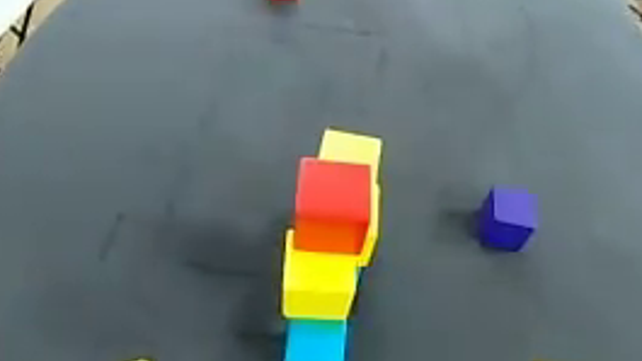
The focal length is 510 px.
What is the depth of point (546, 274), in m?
0.335
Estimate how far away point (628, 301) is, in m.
0.328
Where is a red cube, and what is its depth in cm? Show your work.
Location: (333, 197)
Opposite edges: (328, 253), (337, 163)
Span in the image = √((337 − 328)² + (253 − 163)²) = 90 px
True span ≈ 3.8 cm
Distance = focal length × true span / span in the image = 510 × 3.8 / 90 = 21.5 cm
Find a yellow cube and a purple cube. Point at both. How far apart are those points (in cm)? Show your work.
Yellow cube: at (318, 282), depth ≈ 21.6 cm
Purple cube: at (505, 224), depth ≈ 32.4 cm
Difference across the image ≈ 12.0 cm
Depth difference = 32.4 − 21.6 = 10.8 cm
Distance = √(difference across the image² + depth difference²) = √(12.0² + 10.8²) = 16.1 cm
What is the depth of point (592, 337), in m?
0.308
